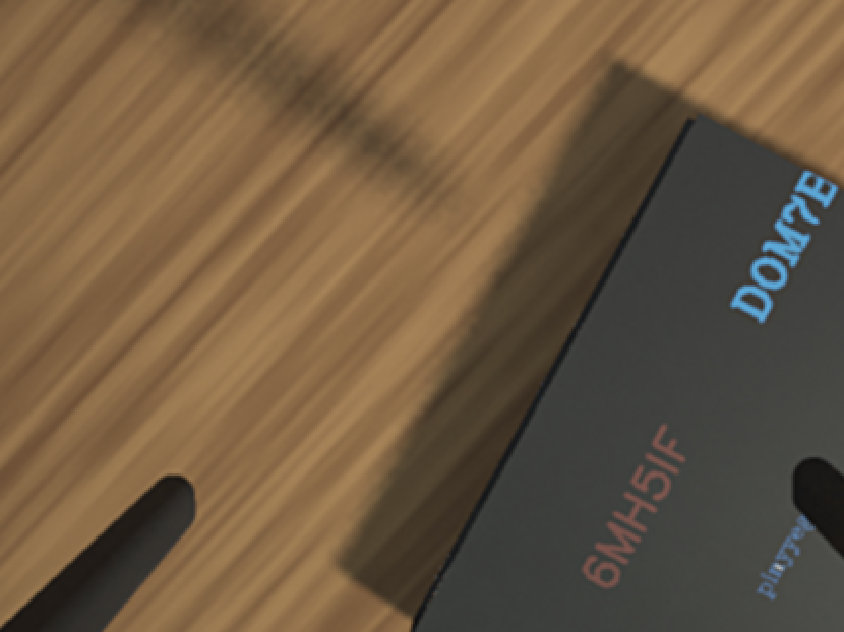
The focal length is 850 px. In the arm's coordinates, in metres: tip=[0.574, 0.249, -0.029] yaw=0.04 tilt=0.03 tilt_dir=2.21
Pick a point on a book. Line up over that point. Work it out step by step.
Book: pixel (708, 429)
Going straight down, the gripper lands at: (495, 425)
Gap right in the picture ≈ 0.046 m
Gap up in the picture ≈ 0.001 m
Picture right, in the arm's axes = (cos(yaw), sin(yaw)) = (cos(0.04), sin(0.04)) = (0.999, 0.040)
Picture up, in the arm's axes = (-sin(yaw), cos(yaw)) = (-0.040, 0.999)
Move = gap right × picture right + gap up × picture up = 0.046 × (0.999, 0.040) + 0.001 × (-0.040, 0.999) = (0.046, 0.003) m
Target = tip + move = (0.574, 0.249) + (0.046, 0.003) = (0.620, 0.252) m
Distance to move = √(0.046² + 0.003²) = 0.046 m
Lined up already (within 0.02 m)? 0.046 ≥ 0.02, so no
